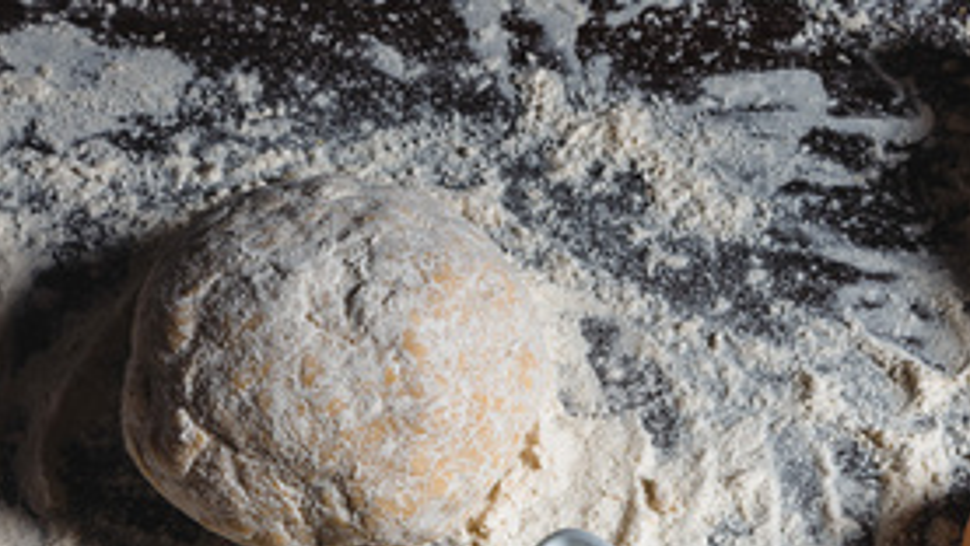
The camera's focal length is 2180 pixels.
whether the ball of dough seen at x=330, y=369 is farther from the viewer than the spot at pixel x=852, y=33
no
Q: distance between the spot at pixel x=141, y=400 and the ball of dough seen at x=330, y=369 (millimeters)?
about 53 millimeters
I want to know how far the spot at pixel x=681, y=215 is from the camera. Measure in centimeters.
about 62.9 centimeters
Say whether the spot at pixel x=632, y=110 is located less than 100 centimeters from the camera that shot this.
yes
